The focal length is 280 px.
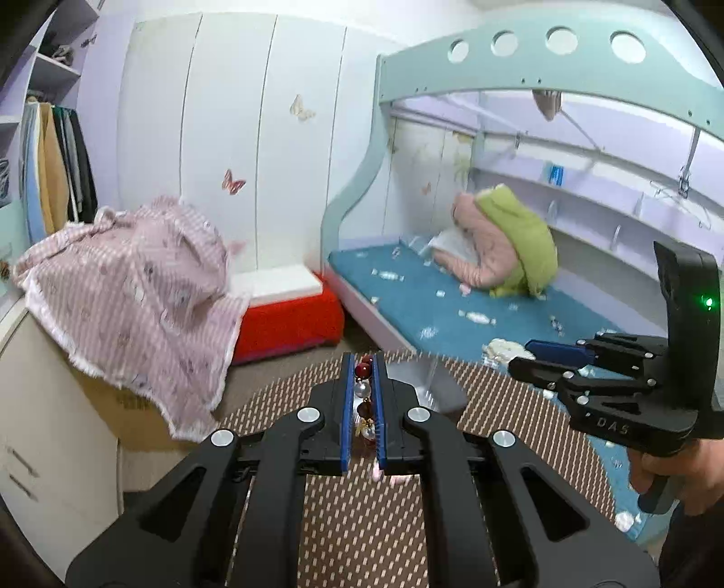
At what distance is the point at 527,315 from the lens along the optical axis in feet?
3.836

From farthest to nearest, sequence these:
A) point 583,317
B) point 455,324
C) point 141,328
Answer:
point 583,317 > point 455,324 > point 141,328

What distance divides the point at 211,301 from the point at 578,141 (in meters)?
2.188

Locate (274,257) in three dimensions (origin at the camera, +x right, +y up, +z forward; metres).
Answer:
(-0.488, 0.190, 1.497)

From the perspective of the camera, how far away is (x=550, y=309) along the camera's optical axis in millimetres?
1233

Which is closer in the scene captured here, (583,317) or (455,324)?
(455,324)

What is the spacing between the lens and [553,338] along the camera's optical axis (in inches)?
39.64

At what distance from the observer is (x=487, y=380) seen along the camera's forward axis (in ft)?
1.379

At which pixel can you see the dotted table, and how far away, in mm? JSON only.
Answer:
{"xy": [362, 520], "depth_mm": 218}

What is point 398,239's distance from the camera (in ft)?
6.058

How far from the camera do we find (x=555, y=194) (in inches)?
52.08

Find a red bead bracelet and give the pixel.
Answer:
(364,372)

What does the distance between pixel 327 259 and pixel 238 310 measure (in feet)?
2.056

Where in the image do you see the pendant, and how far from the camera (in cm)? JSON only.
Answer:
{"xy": [500, 348], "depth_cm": 18.5}

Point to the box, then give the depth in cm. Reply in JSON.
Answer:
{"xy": [430, 385], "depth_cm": 32.5}

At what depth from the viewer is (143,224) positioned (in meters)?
0.650

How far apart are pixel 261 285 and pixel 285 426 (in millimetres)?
1342

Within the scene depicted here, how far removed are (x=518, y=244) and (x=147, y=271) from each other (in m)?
1.504

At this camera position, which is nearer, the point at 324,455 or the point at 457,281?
the point at 324,455

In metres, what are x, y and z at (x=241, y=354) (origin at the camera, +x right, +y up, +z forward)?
(-0.587, -0.306, 1.238)

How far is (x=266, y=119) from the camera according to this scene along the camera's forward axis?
1.125m
